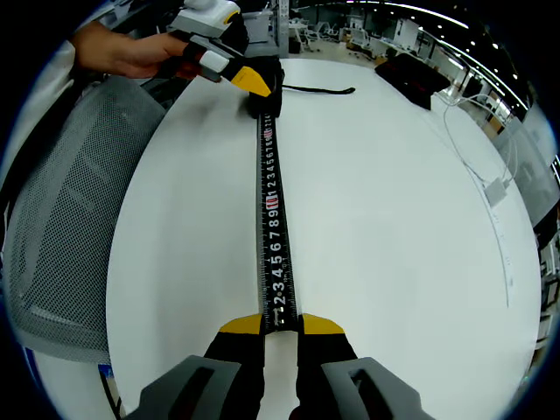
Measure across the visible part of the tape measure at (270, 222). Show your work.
Physical size ≈ 2.4 cm
Edge pixels: (257, 224), (285, 221)
Size in pixels = √((285 − 257)² + (224 − 221)²) = 28 px
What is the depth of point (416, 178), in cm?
18.8
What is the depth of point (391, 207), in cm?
16.9
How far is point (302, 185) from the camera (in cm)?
17.9
